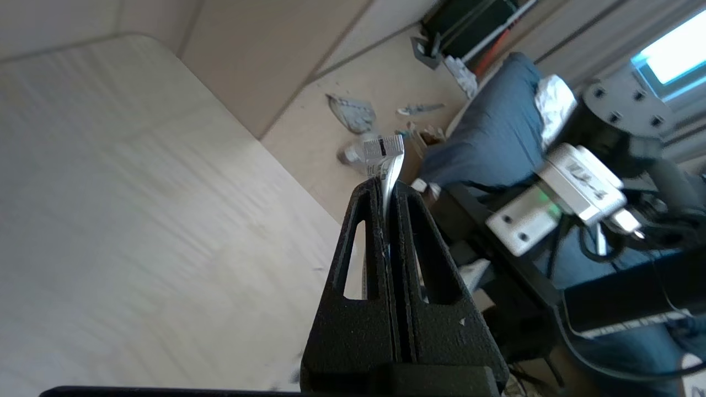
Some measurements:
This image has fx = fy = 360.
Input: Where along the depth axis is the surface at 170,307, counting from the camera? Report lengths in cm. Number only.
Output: 28.2
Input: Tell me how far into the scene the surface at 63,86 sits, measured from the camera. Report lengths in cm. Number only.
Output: 30.7
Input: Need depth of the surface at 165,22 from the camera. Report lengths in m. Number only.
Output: 0.374
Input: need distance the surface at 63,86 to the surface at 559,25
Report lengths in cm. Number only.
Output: 350.5
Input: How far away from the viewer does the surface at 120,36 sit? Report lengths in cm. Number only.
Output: 36.5
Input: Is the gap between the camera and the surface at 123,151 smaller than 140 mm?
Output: No
